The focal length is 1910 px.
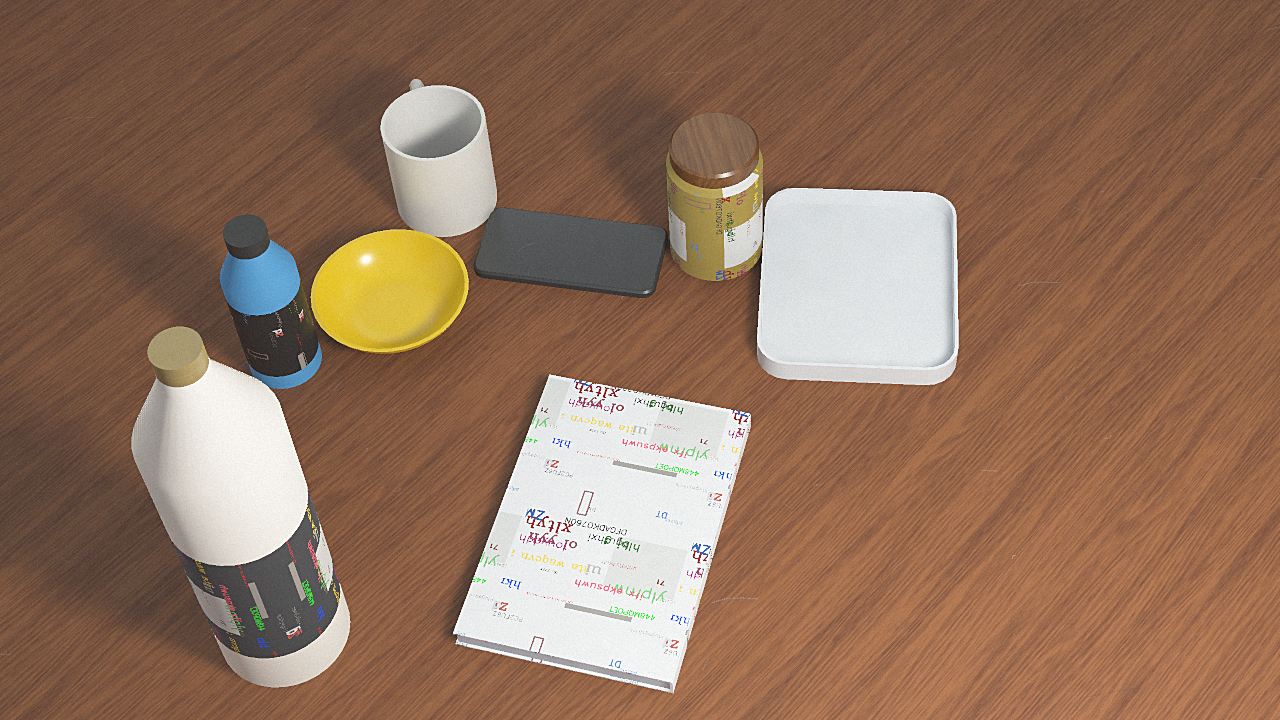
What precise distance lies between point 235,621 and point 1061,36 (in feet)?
2.779

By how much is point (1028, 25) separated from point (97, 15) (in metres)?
0.803

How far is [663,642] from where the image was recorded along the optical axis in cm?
125.5

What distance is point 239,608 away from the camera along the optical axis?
1182 millimetres

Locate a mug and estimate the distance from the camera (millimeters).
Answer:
(445,181), 1448 millimeters

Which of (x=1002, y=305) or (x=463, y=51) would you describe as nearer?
(x=1002, y=305)

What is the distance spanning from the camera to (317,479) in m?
1.364

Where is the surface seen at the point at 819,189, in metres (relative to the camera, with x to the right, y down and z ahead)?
(0.139, -0.132, 1.485)

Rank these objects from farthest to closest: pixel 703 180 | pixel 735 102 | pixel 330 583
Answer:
pixel 735 102 > pixel 703 180 > pixel 330 583

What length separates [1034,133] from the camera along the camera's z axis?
153.5 cm

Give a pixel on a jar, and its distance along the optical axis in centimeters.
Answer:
[715,196], 137.5 centimeters

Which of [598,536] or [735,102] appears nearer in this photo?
[598,536]

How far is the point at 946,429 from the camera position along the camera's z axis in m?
1.365

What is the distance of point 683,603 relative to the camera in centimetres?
127.2

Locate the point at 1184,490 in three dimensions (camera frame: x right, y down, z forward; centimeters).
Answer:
(37.7, 9.0, 132.5)

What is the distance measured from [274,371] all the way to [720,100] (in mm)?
437

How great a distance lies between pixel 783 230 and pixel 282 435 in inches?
20.22

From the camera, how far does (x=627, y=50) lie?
161.4 cm

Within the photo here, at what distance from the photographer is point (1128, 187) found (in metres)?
1.495
